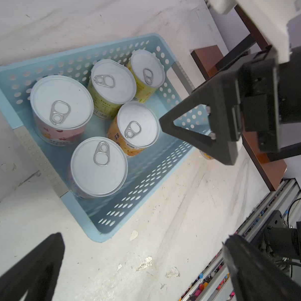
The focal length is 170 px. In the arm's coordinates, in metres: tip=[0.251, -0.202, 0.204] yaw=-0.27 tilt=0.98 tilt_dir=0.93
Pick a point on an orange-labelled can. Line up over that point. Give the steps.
Orange-labelled can: at (137, 124)
Spot straight below the gripper: (100, 236)
Offset right in the image ≈ 0.048 m
Offset up in the image ≈ 0.150 m
Image right, in the arm's axes = (cos(yaw), sin(yaw)) = (cos(-0.27), sin(-0.27)) = (0.964, -0.267)
Image up, in the arm's axes = (-sin(yaw), cos(yaw)) = (0.267, 0.964)
Move = offset right × image right + offset up × image up = 0.048 × (0.964, -0.267) + 0.150 × (0.267, 0.964) = (0.086, 0.132) m
New position = tip + move = (0.251, -0.202) + (0.086, 0.132) = (0.337, -0.070) m
Distance to move = √(0.086² + 0.132²) = 0.158 m
Lined up to begin with (within 0.02 m)? 0.158 ≥ 0.02, so no
